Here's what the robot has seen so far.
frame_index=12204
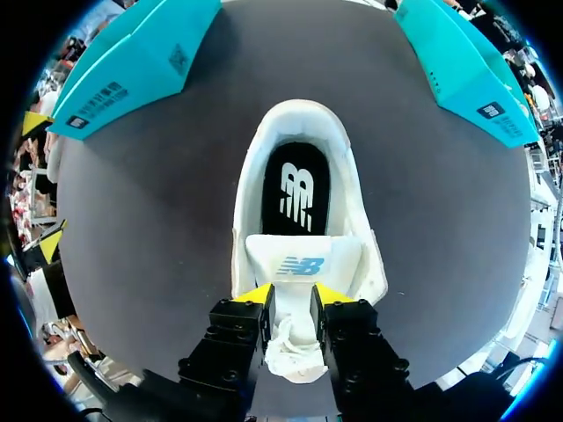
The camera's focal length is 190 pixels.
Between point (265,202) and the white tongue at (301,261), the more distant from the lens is point (265,202).
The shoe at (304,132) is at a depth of 4.0 inches.
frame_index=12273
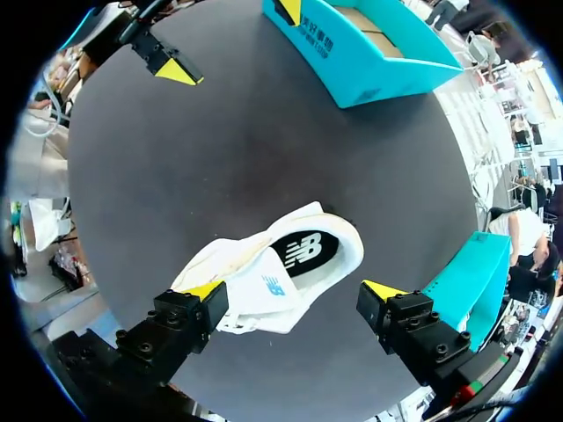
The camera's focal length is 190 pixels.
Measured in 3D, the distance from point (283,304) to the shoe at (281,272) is 1.4 inches.
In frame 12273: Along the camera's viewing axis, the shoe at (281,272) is 6.6 inches out.
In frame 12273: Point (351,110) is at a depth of 10.8 inches.
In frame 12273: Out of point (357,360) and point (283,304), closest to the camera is point (283,304).
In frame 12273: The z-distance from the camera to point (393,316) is 2.6 inches.
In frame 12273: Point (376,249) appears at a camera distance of 11.6 inches.
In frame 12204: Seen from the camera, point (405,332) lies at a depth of 8.6 inches.
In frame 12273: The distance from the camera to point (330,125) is 10.7 inches.
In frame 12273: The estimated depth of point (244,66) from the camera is 9.6 inches.
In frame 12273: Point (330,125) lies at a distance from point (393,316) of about 11.1 inches.
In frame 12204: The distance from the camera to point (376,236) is 8.2 inches.
